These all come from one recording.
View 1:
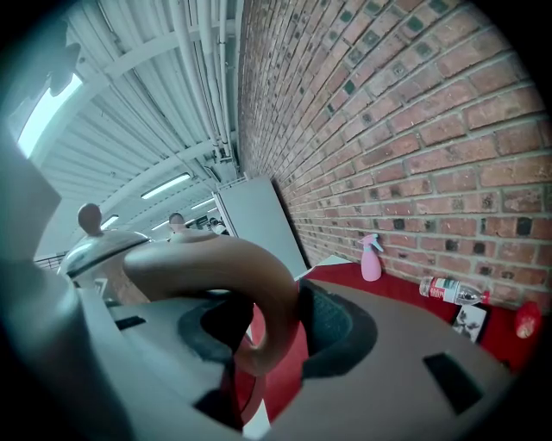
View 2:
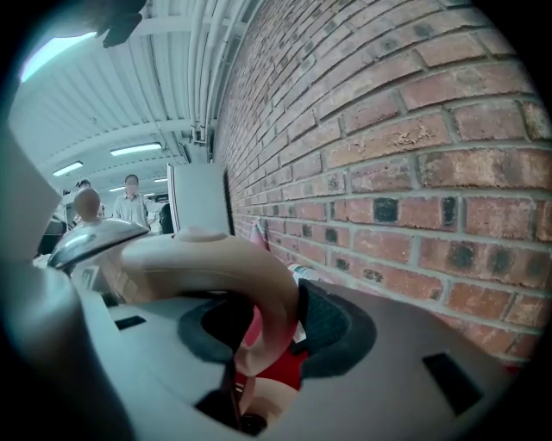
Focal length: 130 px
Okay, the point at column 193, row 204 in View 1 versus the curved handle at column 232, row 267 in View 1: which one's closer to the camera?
The curved handle at column 232, row 267 in View 1.
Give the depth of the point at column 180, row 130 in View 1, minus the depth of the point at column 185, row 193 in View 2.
0.45 m.
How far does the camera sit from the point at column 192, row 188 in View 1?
About 3.56 m.
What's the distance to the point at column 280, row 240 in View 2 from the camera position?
About 0.51 m.
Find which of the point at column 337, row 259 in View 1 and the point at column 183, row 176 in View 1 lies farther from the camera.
The point at column 183, row 176 in View 1.
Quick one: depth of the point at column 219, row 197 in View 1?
About 1.09 m.
